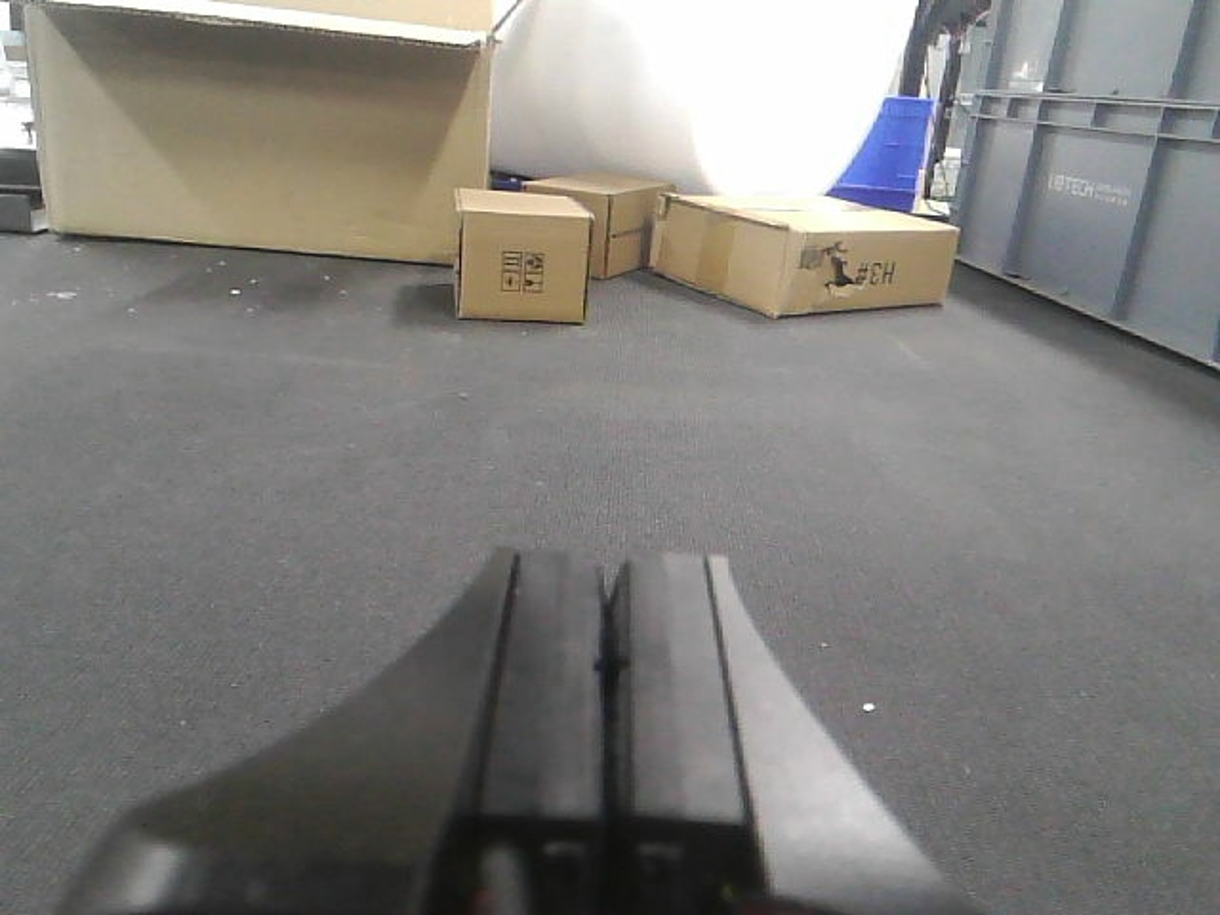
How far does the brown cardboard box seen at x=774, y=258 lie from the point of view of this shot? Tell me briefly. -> It's about 35.6 inches away.
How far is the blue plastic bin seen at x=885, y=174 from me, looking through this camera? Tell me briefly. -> The camera is 60.9 inches from the blue plastic bin seen at x=885, y=174.
